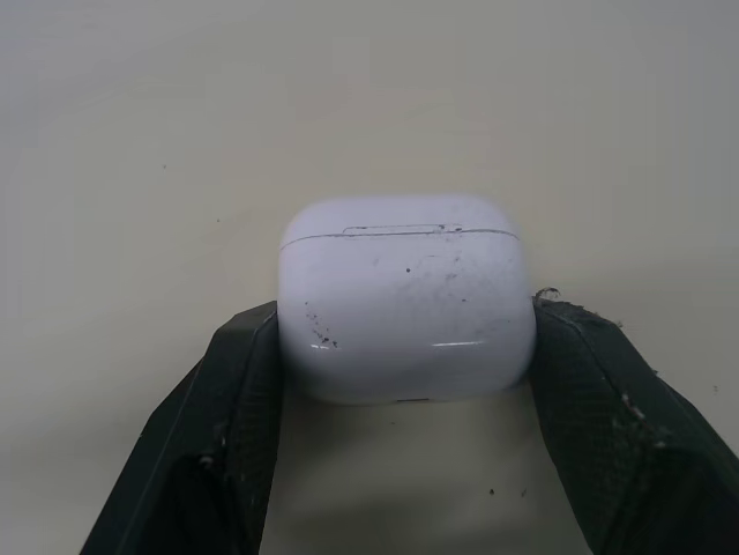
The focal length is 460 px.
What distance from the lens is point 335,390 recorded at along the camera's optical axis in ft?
0.277

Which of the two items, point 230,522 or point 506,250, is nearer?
point 230,522

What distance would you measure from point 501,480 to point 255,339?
0.058m

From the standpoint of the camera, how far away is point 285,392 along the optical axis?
9.7cm

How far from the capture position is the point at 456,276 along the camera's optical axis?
0.084m

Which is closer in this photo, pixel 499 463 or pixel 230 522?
pixel 230 522

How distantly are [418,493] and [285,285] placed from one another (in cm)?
4.9

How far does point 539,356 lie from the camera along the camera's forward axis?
0.284 ft

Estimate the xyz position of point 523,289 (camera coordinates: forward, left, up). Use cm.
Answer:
(8.6, -2.9, -0.2)

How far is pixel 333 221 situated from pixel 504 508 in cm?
6.7

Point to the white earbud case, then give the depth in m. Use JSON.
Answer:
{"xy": [404, 295], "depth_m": 0.082}

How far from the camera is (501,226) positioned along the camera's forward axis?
0.092 meters

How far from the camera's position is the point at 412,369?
0.269 ft

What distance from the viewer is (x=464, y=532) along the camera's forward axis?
88 mm

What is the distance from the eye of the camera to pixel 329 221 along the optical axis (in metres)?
0.091

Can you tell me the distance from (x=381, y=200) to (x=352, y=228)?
1.0cm

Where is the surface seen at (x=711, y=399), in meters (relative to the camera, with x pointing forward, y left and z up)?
(0.096, -0.074, -0.026)
